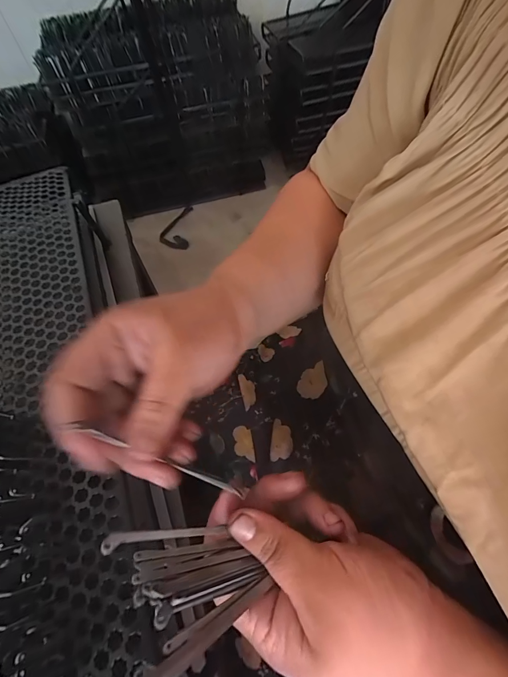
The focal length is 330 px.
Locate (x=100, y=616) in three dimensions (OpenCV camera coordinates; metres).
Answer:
(-0.084, 0.152, 0.183)

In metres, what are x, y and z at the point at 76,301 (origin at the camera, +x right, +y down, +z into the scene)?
(-0.158, -0.033, 0.298)

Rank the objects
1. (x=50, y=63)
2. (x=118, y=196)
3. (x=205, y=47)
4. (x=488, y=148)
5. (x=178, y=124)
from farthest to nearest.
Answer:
1. (x=118, y=196)
2. (x=178, y=124)
3. (x=205, y=47)
4. (x=50, y=63)
5. (x=488, y=148)

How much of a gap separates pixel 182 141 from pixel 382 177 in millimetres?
1043

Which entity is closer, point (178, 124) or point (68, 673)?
point (68, 673)

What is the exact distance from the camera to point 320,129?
1096 mm

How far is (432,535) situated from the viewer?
199 mm

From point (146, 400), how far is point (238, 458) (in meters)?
0.205

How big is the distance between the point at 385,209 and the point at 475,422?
134mm

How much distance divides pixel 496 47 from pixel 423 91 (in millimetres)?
42

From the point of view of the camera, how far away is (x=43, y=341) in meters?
0.277

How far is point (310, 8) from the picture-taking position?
114.1 centimetres

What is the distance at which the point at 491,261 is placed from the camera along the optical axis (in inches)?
6.28

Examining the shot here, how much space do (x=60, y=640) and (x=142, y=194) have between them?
1.206 m

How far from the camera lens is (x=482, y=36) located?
147 millimetres

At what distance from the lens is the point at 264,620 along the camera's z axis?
0.525 feet

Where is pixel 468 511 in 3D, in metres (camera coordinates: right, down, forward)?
(0.105, 0.085, 0.165)

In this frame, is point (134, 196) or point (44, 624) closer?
point (44, 624)

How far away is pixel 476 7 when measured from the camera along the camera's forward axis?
15.1 cm

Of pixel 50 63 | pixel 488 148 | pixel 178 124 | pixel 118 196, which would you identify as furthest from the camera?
pixel 118 196

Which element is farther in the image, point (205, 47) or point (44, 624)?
point (205, 47)

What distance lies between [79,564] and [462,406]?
232mm

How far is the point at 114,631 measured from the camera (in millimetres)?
179
